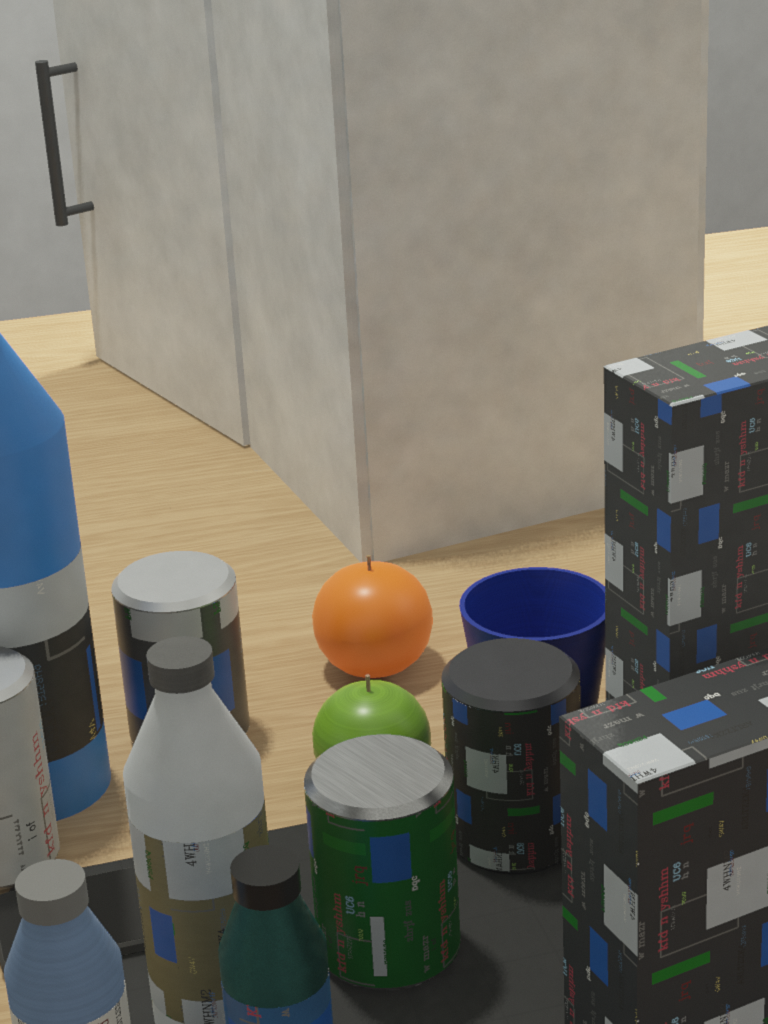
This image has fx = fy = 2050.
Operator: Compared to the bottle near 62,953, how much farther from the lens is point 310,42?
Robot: approximately 450 millimeters
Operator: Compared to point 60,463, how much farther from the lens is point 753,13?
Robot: approximately 2810 millimeters
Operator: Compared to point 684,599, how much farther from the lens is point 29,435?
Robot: approximately 172 millimeters
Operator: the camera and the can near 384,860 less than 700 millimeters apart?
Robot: no
